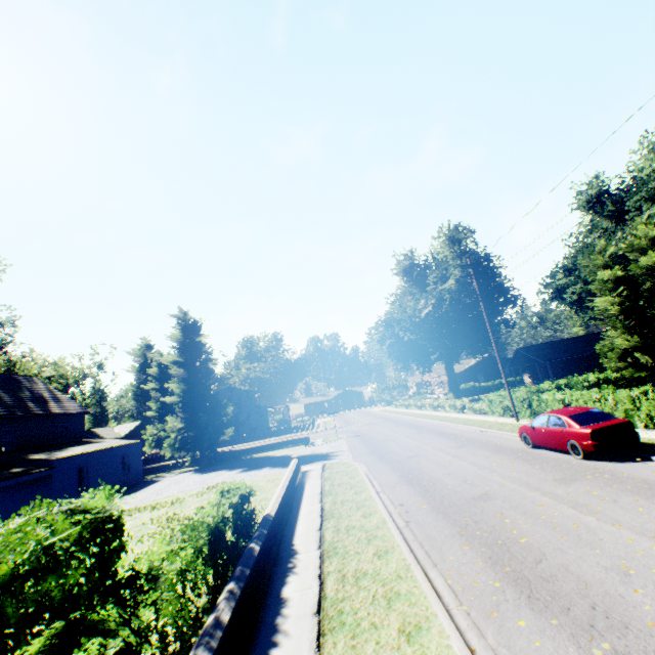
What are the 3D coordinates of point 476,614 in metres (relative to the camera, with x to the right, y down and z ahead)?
(2.42, 4.67, 5.33)

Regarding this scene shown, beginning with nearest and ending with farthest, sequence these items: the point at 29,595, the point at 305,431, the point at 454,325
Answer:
the point at 29,595
the point at 454,325
the point at 305,431

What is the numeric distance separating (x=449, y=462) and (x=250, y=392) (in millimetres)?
54547

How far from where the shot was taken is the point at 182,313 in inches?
1390

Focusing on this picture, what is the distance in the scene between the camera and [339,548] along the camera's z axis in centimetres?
838

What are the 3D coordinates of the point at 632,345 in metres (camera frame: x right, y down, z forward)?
(23.70, 1.39, 25.41)

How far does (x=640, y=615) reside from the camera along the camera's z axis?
4.68 m

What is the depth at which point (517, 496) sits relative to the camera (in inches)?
383

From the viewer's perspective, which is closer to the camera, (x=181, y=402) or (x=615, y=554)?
(x=615, y=554)

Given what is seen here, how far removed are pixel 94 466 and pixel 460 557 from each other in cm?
2641

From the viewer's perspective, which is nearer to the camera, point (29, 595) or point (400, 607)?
point (29, 595)

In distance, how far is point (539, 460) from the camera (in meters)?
12.9

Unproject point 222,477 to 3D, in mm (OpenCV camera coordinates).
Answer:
(-7342, 10494, 22922)

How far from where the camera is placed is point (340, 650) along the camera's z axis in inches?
195

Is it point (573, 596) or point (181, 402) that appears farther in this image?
point (181, 402)

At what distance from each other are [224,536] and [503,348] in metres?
78.2

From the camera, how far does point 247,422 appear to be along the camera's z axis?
5406 centimetres

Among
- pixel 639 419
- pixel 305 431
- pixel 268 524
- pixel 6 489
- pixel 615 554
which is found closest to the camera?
pixel 615 554

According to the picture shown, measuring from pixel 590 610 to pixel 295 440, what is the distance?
30415 mm

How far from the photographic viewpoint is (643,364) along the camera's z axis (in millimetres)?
25047

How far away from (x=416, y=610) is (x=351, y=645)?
1234mm

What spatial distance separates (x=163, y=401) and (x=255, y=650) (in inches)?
1933

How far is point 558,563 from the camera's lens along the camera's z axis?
6.22m
